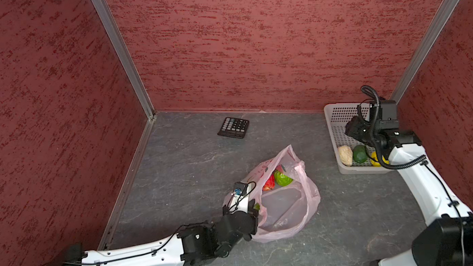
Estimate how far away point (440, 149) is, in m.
0.916
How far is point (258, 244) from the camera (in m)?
0.839
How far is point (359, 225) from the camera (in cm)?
88.7
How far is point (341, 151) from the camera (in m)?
1.002
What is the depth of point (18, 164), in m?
0.579
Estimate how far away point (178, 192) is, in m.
0.960
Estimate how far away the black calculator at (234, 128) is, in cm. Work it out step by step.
Real size ≈ 12.6 cm
Edge pixels: (221, 125), (247, 130)
Size in the image = √((247 − 221)² + (130 − 125)²) = 26 px
Focal length ≈ 250 px
Distance from the camera = focal length × real size / size in the image = 250 × 12.6 / 26 = 121.2 cm
